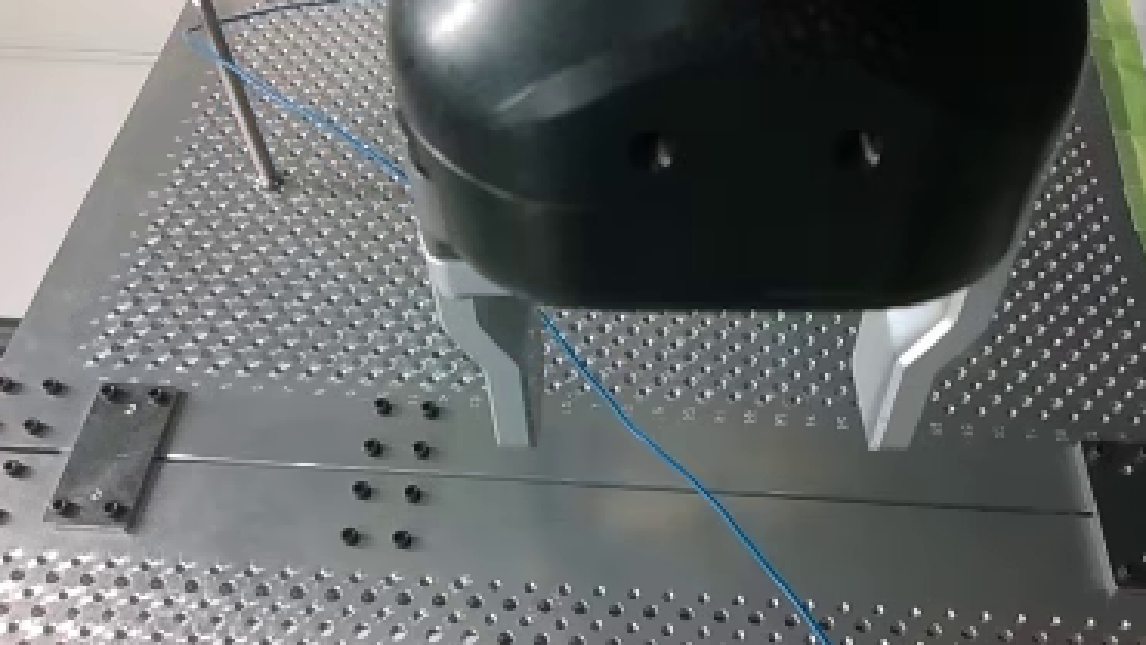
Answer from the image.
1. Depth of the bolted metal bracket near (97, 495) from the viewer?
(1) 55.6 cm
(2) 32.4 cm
(1) 55.6 cm
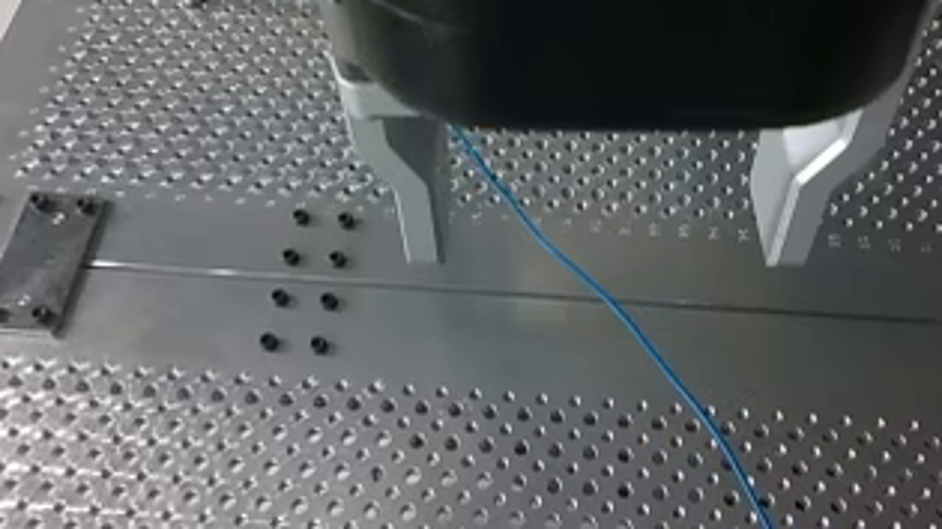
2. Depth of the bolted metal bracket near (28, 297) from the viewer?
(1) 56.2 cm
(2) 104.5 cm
(1) 56.2 cm
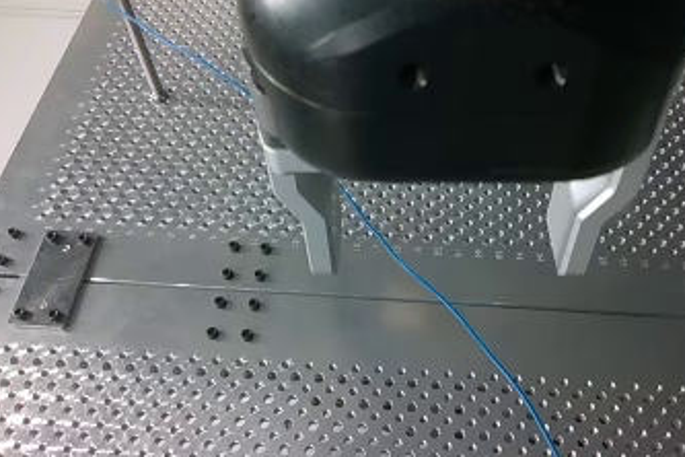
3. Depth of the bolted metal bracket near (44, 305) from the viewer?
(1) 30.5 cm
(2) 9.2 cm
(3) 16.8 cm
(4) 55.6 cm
(4) 55.6 cm
